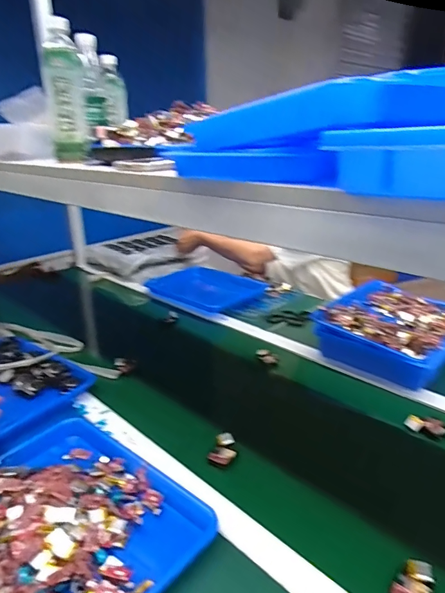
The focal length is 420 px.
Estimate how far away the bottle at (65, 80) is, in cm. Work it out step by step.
Endpoints: (55, 15), (75, 162)
Real size ≈ 25.2 cm
Size in pixels = √((75 - 55)² + (162 - 15)²) = 148 px
Depth = focal length × real size / size in pixels = 420 × 25.2 / 148 = 71.5 cm
